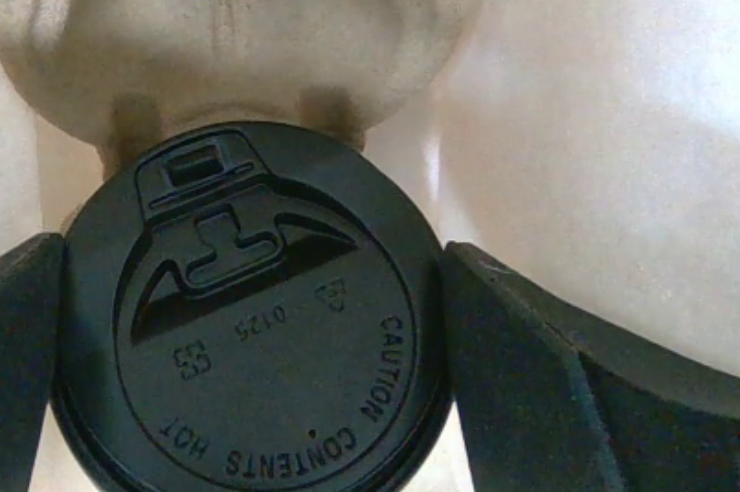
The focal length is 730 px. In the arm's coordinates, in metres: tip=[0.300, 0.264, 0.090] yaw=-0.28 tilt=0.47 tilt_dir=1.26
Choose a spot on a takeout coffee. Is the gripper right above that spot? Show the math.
Takeout coffee: at (252, 314)
Where the gripper would land: (251, 255)
Offset right in the picture ≈ 0.000 m
Offset up in the picture ≈ 0.000 m
Picture right, in the arm's axes = (cos(yaw), sin(yaw)) = (cos(-0.28), sin(-0.28)) = (0.961, -0.276)
Picture up, in the arm's axes = (-sin(yaw), cos(yaw)) = (0.276, 0.961)
Move = offset right · picture right + offset up · picture up = 0.000 · (0.961, -0.276) + 0.000 · (0.276, 0.961) = (0.000, 0.000) m
Target = tip + move = (0.300, 0.264) + (0.000, 0.000) = (0.300, 0.264) m
Length of the move = √(0.000² + 0.000²) = 0.000 m
Lined up (within 0.02 m)? 0.000 < 0.02, so yes
